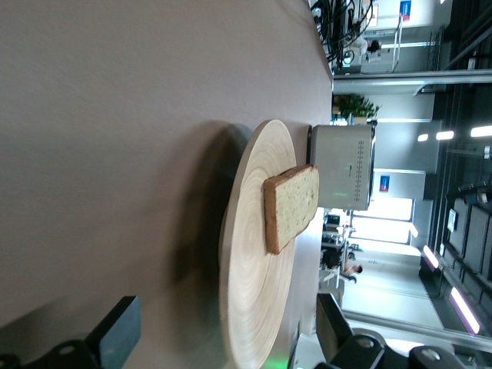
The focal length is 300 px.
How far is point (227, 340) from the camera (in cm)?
24.1
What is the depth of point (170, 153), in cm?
22.7
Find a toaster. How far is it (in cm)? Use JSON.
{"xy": [344, 166], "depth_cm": 83.0}
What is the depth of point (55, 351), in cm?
10.3
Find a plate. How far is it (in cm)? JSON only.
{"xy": [257, 254], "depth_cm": 40.0}
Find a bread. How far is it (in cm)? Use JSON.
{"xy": [292, 206], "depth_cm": 44.0}
